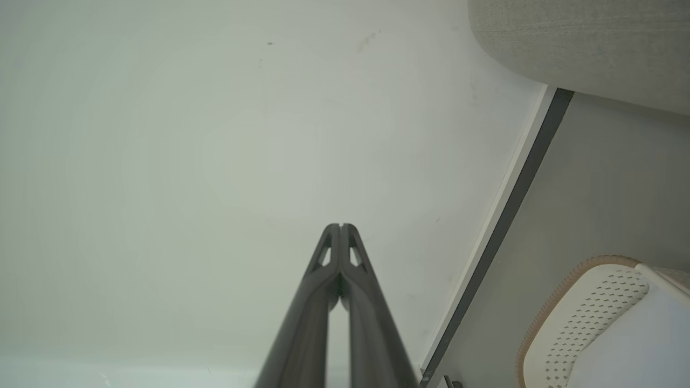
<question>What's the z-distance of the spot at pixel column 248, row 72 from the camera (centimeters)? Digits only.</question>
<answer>46.5</answer>
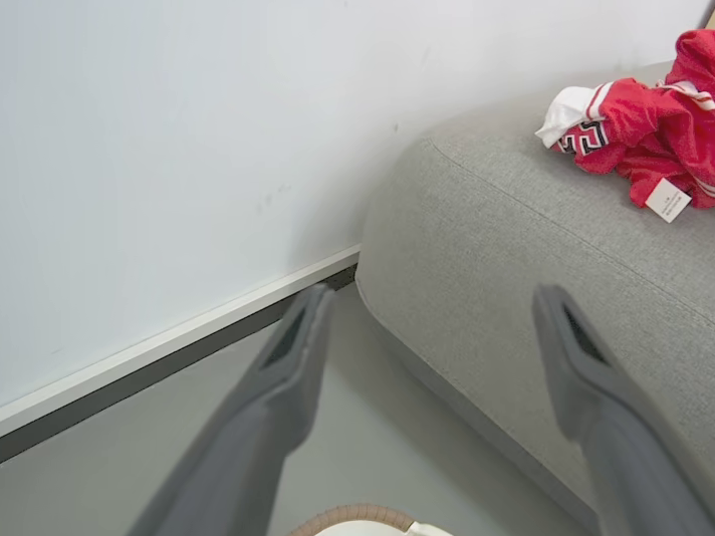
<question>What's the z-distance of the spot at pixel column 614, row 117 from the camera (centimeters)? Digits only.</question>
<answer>38.0</answer>
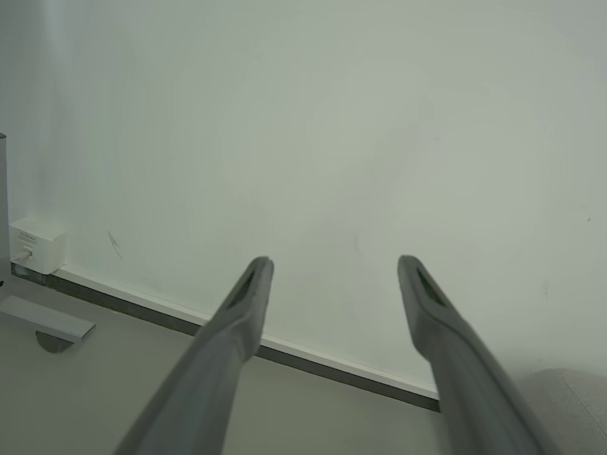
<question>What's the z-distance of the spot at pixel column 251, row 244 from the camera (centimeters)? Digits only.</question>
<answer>64.1</answer>
